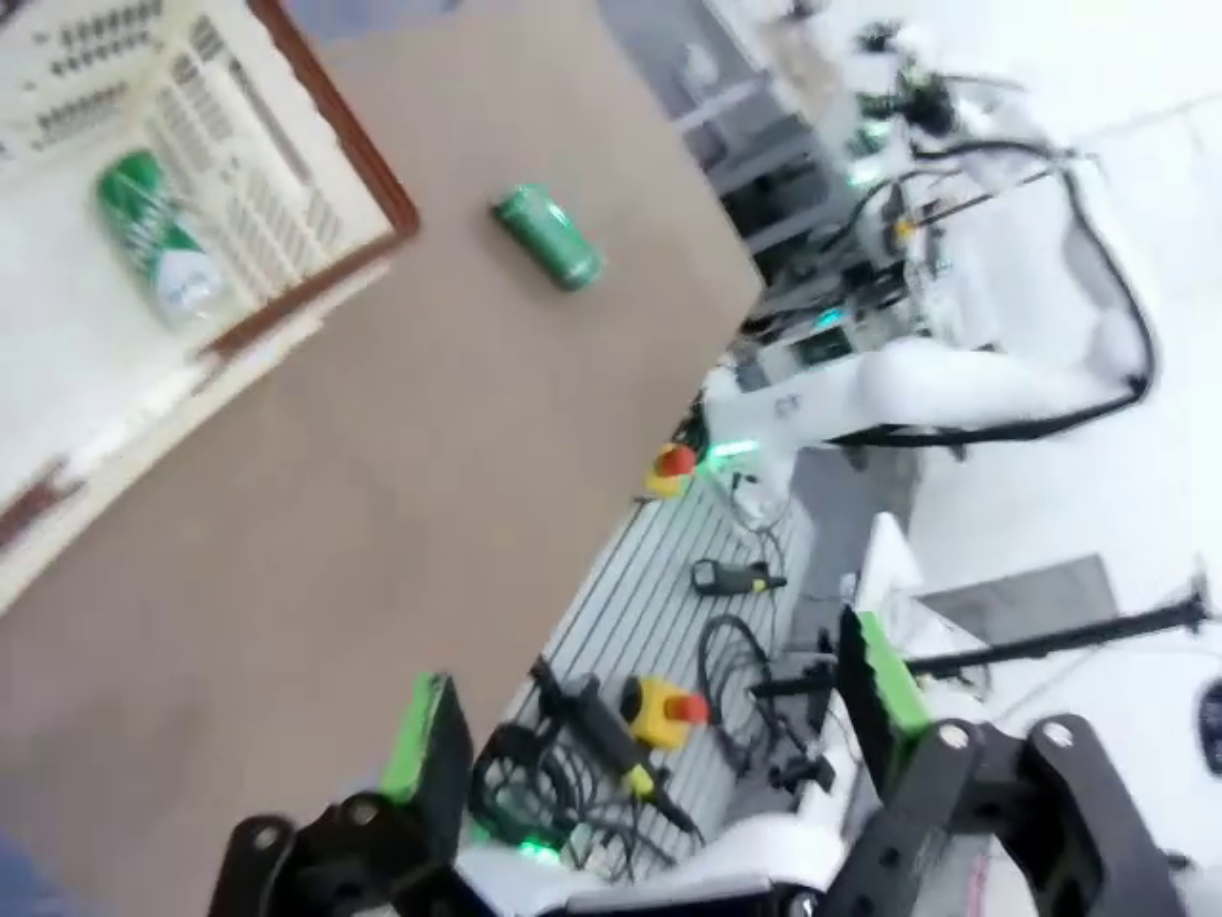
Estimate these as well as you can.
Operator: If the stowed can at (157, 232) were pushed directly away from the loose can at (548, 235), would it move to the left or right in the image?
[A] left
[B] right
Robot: A
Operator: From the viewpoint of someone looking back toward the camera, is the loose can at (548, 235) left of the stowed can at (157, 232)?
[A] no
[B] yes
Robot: B
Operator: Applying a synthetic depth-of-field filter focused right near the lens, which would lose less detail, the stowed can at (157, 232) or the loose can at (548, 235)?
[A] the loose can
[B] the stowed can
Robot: B
